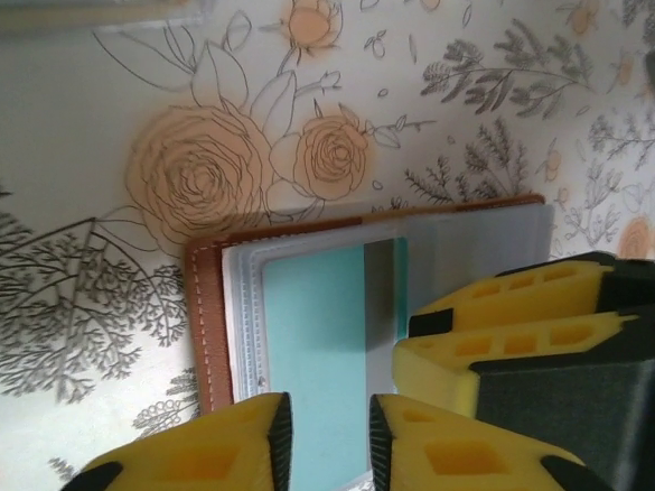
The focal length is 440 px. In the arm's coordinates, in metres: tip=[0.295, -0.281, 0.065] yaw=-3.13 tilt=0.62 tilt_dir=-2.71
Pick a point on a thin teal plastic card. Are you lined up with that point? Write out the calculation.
Thin teal plastic card: pixel (314, 321)
Spot straight below the gripper: (254, 349)
Gap right in the picture ≈ 0.019 m
Gap up in the picture ≈ 0.005 m
Picture right, in the arm's axes = (cos(yaw), sin(yaw)) = (cos(-3.13), sin(-3.13)) = (-1.000, -0.012)
Picture up, in the arm's axes = (-sin(yaw), cos(yaw)) = (0.012, -1.000)
Move = gap right * picture right + gap up * picture up = 0.019 * (-1.000, -0.012) + 0.005 * (0.012, -1.000) = (-0.019, -0.005) m
New position = tip + move = (0.295, -0.281) + (-0.019, -0.005) = (0.276, -0.286) m
Distance to move = sqrt((-0.019)^2 + (-0.005)^2) = 0.01965 m
Lined up (within 0.02 m)? 0.01965 < 0.02, so yes
